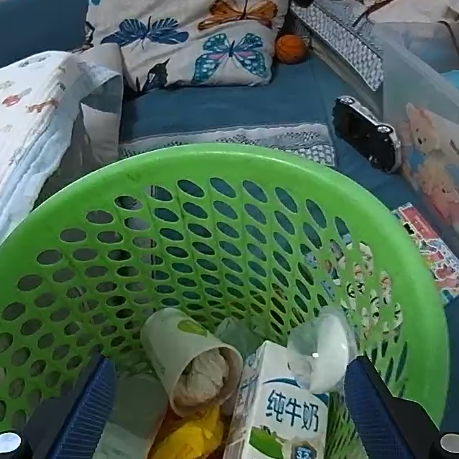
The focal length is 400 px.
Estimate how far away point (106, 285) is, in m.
0.31
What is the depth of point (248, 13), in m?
0.97
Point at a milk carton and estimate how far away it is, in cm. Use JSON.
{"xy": [279, 424], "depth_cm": 26.4}
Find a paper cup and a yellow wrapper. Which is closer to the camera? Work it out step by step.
Paper cup: pixel (191, 359), depth: about 29.3 cm
Yellow wrapper: pixel (175, 450), depth: about 24.2 cm
Comparison: 24.2 < 29.3
Closer to the camera: yellow wrapper
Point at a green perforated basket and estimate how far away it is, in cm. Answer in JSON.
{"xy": [32, 255], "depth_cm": 24.2}
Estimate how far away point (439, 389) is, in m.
0.15
